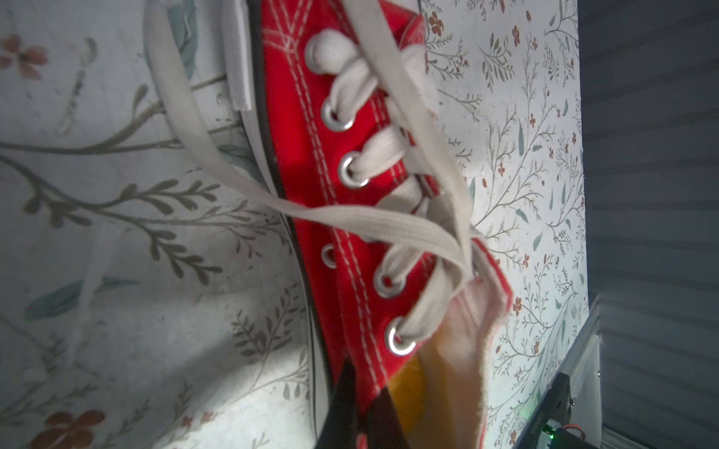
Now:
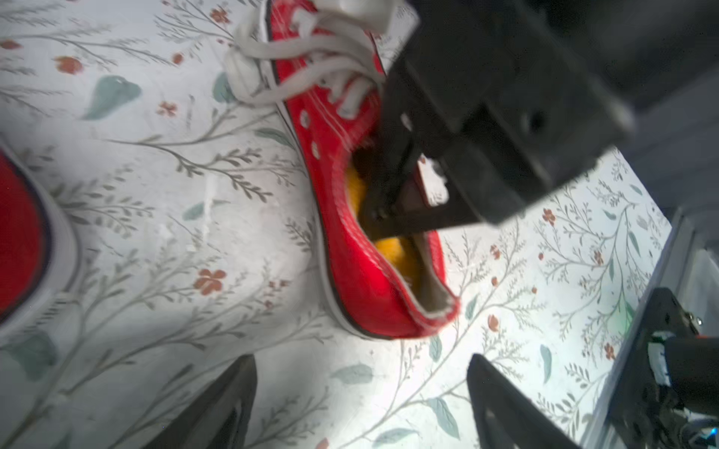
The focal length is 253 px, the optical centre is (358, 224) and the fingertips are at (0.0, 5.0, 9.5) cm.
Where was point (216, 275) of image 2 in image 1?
[83, 421]
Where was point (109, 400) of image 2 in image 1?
out of view
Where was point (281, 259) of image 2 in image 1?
[212, 379]
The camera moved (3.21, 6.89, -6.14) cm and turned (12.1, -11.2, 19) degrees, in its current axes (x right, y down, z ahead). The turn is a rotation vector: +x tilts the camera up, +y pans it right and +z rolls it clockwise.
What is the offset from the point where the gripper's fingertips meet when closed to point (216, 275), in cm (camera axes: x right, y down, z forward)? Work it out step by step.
In image 1: (83, 421)
Lens distortion: small
Corrected for the turn = (83, 421) rotated by (-12.1, 11.2, -19) degrees = (211, 563)
Disparity in y = 563 - 275 = 288 px
Pixels from centre = 563 - 224 = 339 px
Depth = (focal length * move down - pixels from centre * move ahead) / disparity = (253 * 6.89 - 339 * (-6.14)) / 288 = (1743.17 - (-2081.46)) / 288 = 3824.63 / 288 = 13.3 cm
Right of the camera: about -7.5 cm
Down from the camera: about 2.5 cm
From the fingertips = (right, down, depth) - fingertips = (-7.5, 2.5, 13.3) - (0.0, 5.0, 9.5) = (-7.5, -2.5, 3.8) cm
If I closed now, would that point be between the fingertips? no
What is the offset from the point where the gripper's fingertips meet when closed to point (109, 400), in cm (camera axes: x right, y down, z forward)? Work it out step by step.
In image 1: out of view, so can't triangulate
Depth: about 10.7 cm
Right of the camera: about -10.6 cm
Down from the camera: about 7.0 cm
From the fingertips = (right, down, depth) - fingertips = (-10.6, 7.0, 10.7) - (0.0, 5.0, 9.5) = (-10.6, 2.0, 1.2) cm
If I closed now, would that point be between the fingertips? no
